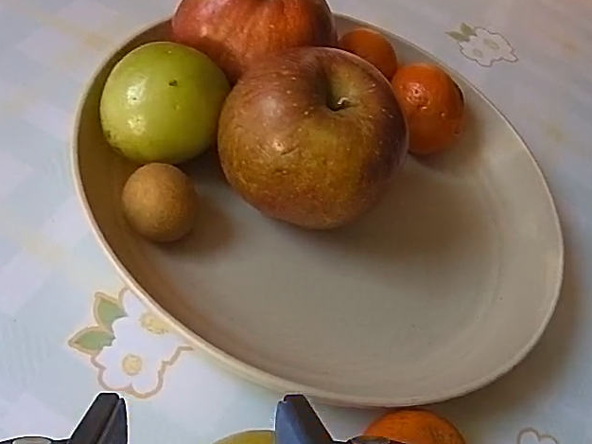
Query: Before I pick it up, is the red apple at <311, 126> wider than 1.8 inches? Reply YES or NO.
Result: YES.
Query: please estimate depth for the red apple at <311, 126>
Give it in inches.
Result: 8.6 inches.
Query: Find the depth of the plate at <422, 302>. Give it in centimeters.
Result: 25.8 centimeters.
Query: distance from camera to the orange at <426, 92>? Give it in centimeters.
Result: 28.3 centimeters.
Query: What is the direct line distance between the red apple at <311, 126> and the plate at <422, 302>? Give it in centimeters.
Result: 8.6 centimeters.
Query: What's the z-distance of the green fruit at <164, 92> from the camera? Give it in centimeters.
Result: 24.1 centimeters.
